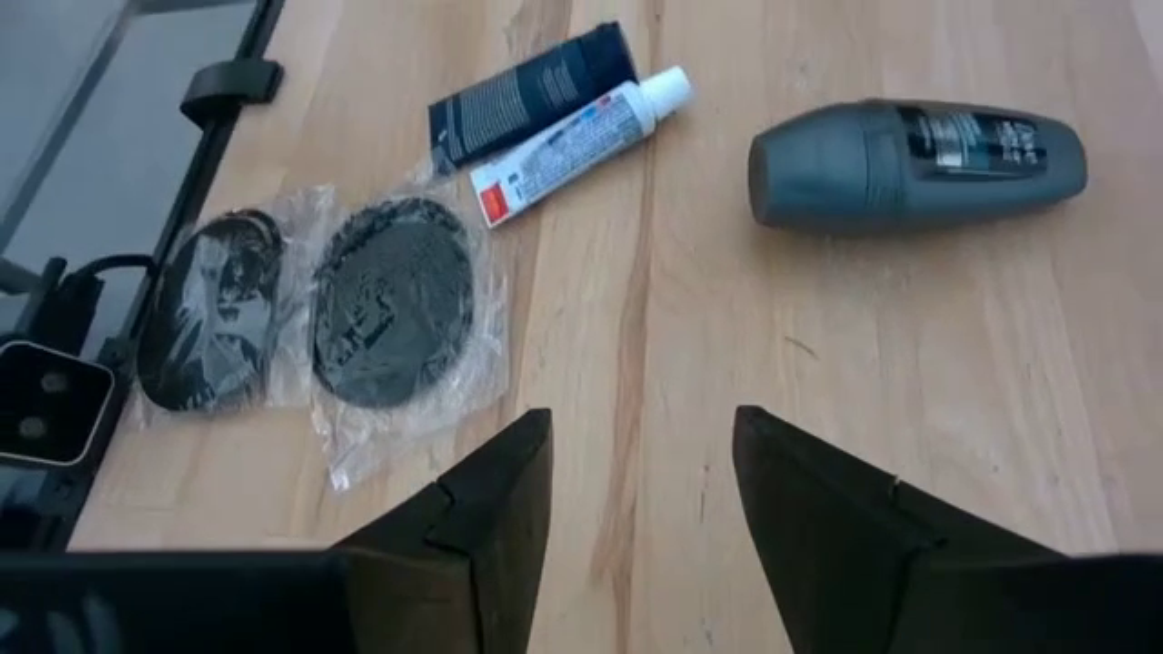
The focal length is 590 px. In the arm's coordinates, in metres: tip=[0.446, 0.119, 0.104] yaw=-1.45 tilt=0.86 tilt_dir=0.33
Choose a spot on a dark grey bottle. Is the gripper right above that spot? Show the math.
Dark grey bottle: at (918, 166)
Spot straight below the gripper: (689, 519)
Offset right in the image ≈ 0.083 m
Offset up in the image ≈ 0.100 m
Image right, in the arm's axes = (cos(yaw), sin(yaw)) = (cos(-1.45), sin(-1.45)) = (0.121, -0.993)
Image up, in the arm's axes = (-sin(yaw), cos(yaw)) = (0.993, 0.121)
Move = offset right × image right + offset up × image up = 0.083 × (0.121, -0.993) + 0.100 × (0.993, 0.121) = (0.109, -0.070) m
New position = tip + move = (0.446, 0.119) + (0.109, -0.070) = (0.555, 0.049) m
Distance to move = √(0.109² + (-0.070)²) = 0.130 m
Lined up (within 0.02 m)? 0.130 ≥ 0.02, so no
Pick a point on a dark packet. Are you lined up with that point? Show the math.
Dark packet: at (529, 88)
Spot straight below the gripper: (689, 519)
Offset right in the image ≈ -0.054 m
Offset up in the image ≈ 0.179 m
Image right, in the arm's axes = (cos(yaw), sin(yaw)) = (cos(-1.45), sin(-1.45)) = (0.121, -0.993)
Image up, in the arm's axes = (-sin(yaw), cos(yaw)) = (0.993, 0.121)
Move = offset right × image right + offset up × image up = -0.054 × (0.121, -0.993) + 0.179 × (0.993, 0.121) = (0.171, 0.075) m
New position = tip + move = (0.446, 0.119) + (0.171, 0.075) = (0.617, 0.194) m
Distance to move = √(0.171² + 0.075²) = 0.187 m
Lined up (within 0.02 m)? 0.187 ≥ 0.02, so no
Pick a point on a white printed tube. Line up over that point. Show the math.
White printed tube: at (582, 142)
Spot straight below the gripper: (689, 519)
Offset right in the image ≈ -0.031 m
Offset up in the image ≈ 0.148 m
Image right, in the arm's axes = (cos(yaw), sin(yaw)) = (cos(-1.45), sin(-1.45)) = (0.121, -0.993)
Image up, in the arm's axes = (-sin(yaw), cos(yaw)) = (0.993, 0.121)
Move = offset right × image right + offset up × image up = -0.031 × (0.121, -0.993) + 0.148 × (0.993, 0.121) = (0.143, 0.049) m
New position = tip + move = (0.446, 0.119) + (0.143, 0.049) = (0.589, 0.168) m
Distance to move = √(0.143² + 0.049²) = 0.151 m
Lined up before the move (within 0.02 m)? 0.151 ≥ 0.02, so no
